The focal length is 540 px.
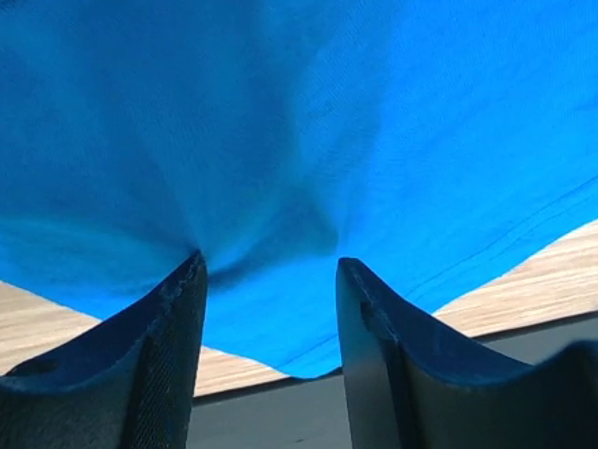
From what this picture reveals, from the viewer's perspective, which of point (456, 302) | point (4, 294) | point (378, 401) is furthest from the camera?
point (456, 302)

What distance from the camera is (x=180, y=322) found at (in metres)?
0.117

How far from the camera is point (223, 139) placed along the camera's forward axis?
0.118 meters

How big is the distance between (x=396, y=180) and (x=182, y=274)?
5.9cm

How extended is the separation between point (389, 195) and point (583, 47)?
0.056m

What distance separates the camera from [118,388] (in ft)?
0.234

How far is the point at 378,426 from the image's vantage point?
0.319 feet

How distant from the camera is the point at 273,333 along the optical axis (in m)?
0.191

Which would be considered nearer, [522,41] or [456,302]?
[522,41]

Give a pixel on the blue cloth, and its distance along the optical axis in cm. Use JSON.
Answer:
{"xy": [284, 78], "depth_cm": 10.9}

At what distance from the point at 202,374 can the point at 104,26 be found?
14.6 centimetres

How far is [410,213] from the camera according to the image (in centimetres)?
15.1

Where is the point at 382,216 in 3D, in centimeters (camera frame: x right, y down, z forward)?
(2.3, -0.2, 15.0)

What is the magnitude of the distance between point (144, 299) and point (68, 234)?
30 mm

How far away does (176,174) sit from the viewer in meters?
0.124

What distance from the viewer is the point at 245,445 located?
0.269m

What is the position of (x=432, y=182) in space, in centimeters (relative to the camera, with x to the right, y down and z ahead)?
(3.5, -1.1, 14.2)

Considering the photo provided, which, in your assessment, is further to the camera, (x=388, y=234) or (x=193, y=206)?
(x=388, y=234)
